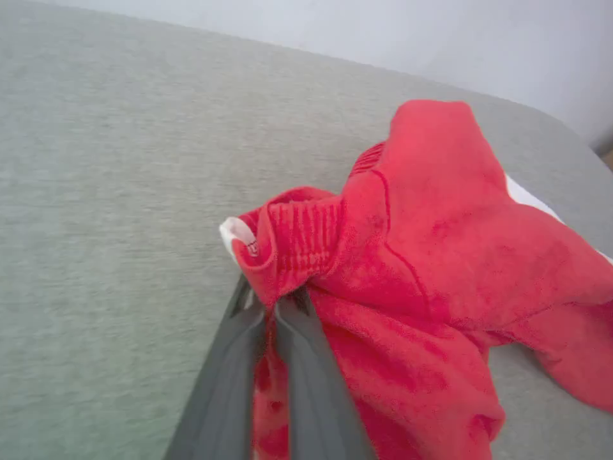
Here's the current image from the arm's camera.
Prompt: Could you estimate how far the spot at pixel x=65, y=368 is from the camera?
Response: 9.9 cm.

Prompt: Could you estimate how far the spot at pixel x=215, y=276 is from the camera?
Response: 13.7 cm.

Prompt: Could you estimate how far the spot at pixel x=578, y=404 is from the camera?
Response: 18.7 cm.

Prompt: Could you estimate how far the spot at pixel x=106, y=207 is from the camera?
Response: 13.4 cm.

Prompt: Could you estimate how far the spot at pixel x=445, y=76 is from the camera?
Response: 56.6 cm.

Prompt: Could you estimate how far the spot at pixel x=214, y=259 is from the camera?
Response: 14.0 cm.

